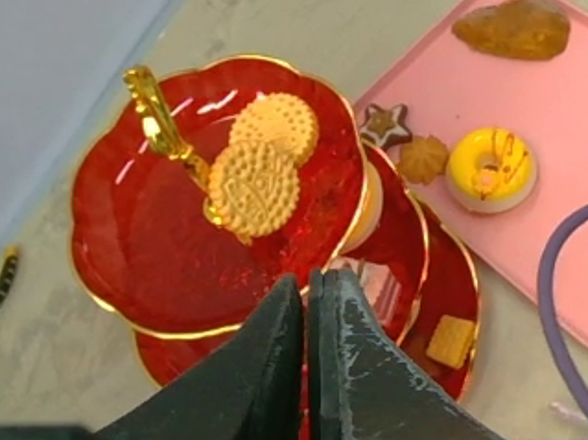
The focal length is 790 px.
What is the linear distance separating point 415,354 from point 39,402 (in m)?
0.314

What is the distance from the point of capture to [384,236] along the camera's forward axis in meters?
0.488

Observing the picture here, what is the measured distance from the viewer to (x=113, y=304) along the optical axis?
39.0 cm

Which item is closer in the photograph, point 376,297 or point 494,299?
point 376,297

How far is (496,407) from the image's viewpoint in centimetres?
55.3

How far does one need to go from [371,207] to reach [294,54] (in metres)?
0.296

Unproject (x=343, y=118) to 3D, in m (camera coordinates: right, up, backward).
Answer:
(0.026, 0.053, -0.406)

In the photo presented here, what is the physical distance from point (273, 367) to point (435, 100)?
1.934 ft

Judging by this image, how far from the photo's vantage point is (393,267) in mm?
478

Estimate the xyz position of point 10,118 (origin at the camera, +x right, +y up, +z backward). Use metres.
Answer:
(-0.258, 0.094, -0.741)

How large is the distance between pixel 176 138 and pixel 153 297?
88 mm

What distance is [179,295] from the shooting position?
396mm

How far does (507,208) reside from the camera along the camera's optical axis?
59.3 cm

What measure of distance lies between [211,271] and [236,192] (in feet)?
0.149

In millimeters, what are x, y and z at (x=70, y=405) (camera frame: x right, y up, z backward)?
(-177, -147, -664)

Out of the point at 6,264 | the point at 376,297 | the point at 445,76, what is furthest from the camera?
the point at 6,264

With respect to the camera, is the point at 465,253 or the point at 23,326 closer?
the point at 465,253

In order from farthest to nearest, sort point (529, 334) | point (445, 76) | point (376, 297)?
point (445, 76)
point (529, 334)
point (376, 297)

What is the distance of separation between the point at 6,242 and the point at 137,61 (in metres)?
0.213

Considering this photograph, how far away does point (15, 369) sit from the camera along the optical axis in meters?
0.696

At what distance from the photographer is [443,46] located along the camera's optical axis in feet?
2.240

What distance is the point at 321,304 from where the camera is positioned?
12.4 cm

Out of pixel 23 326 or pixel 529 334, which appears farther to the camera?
pixel 23 326
